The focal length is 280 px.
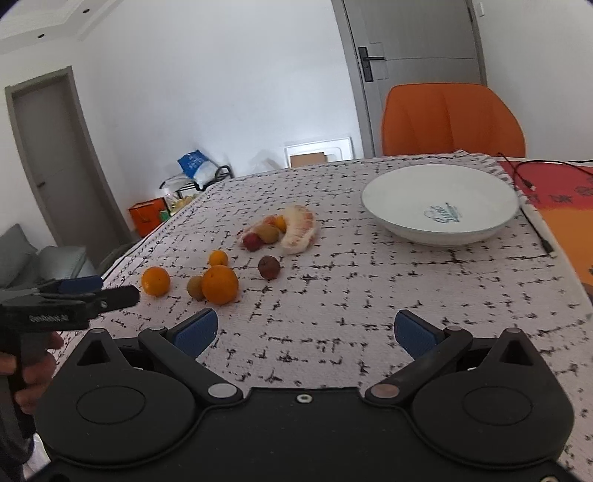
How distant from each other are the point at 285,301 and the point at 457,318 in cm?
16.0

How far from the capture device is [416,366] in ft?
0.214

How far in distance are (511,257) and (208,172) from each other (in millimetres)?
2018

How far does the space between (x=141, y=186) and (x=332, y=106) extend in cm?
193.9

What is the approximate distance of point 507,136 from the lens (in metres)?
0.619

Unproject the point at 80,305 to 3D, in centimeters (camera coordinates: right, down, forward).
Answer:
(-16.4, 4.4, 15.0)

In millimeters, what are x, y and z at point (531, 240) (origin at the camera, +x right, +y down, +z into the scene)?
(262, -5, 241)

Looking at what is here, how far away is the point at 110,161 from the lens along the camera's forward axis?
2.191 m

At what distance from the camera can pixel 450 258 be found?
259 millimetres

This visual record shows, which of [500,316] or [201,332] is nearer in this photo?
[201,332]

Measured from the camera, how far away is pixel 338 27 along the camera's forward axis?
1.291m

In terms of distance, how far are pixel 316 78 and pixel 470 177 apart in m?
1.535

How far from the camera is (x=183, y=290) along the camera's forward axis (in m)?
0.317

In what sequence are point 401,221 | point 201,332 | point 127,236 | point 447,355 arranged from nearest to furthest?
point 447,355 → point 201,332 → point 401,221 → point 127,236

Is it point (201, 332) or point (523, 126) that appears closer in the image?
point (201, 332)

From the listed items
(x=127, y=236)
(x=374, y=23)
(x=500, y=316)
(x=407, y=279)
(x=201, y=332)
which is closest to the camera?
(x=201, y=332)

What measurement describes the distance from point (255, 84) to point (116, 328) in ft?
5.948

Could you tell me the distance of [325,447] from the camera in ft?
0.132

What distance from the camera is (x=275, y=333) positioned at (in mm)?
232

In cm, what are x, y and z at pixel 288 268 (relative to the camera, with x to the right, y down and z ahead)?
(-1.8, 2.6, 31.2)

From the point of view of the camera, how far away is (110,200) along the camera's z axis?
225.7 centimetres

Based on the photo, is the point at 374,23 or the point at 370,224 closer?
the point at 370,224

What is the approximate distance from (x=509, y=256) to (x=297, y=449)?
0.295m
